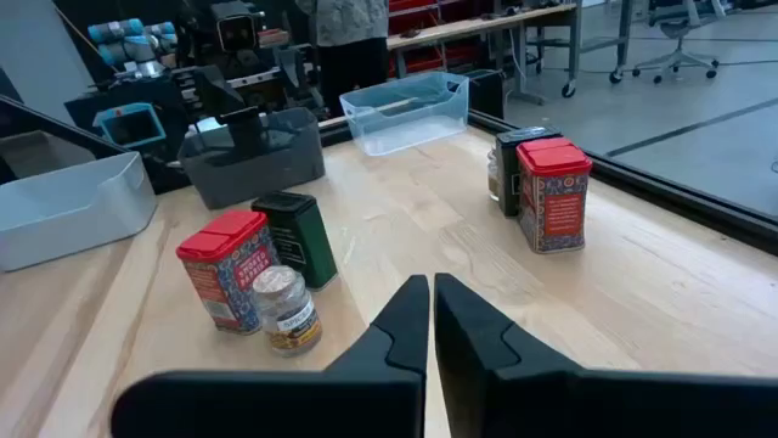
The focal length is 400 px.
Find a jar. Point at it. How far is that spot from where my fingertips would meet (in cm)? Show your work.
Where the fingertips would meet: pixel (428, 288), depth ≈ 10.9 cm
Jar: pixel (285, 303), depth ≈ 27.3 cm
Ahead = object depth − fingertip depth = 27.3 − 10.9 = 16.4 cm
Right of the fingertips ≈ -8.4 cm
Down from the fingertips ≈ 3.8 cm
Straight-line distance = √(ahead² + right² + down²) = √(16.4² + (-8.4)² + 3.8²) = 18.8 cm
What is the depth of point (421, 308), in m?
0.08
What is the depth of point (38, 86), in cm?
417.1
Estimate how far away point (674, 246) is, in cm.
32.2
